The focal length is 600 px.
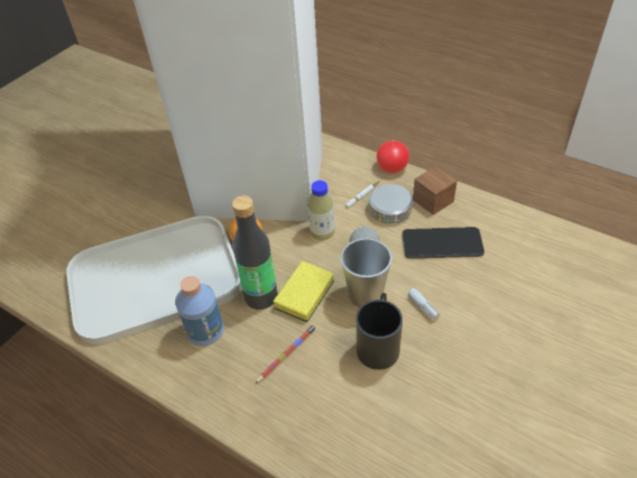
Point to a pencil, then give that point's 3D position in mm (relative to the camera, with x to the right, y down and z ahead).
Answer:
(286,352), at (-52, 185, 984)

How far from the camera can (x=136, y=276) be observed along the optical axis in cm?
111.8

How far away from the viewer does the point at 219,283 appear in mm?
1097

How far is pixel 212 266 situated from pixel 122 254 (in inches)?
7.08

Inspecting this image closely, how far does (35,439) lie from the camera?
1.681 m

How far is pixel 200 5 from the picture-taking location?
0.879 m

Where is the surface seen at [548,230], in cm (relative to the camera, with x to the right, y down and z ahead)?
(44.0, -1.6, 114.5)

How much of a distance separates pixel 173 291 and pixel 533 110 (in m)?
1.993

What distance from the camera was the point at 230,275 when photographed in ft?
3.634

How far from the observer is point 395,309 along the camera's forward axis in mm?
936

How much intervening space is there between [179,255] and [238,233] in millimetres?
250

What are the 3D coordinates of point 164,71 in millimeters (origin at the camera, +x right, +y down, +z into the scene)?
(-246, -268, 970)

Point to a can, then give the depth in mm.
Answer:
[390, 204], 1164 mm

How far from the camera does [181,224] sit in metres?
1.187

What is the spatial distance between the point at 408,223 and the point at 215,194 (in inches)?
14.86

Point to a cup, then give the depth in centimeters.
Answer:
(366,264), 105.3 centimeters

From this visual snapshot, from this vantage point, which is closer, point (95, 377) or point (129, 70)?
point (129, 70)

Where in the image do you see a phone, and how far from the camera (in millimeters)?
(442,242), 1127 millimeters

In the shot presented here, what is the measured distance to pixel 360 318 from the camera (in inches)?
37.42

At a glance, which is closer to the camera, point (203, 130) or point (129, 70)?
point (203, 130)
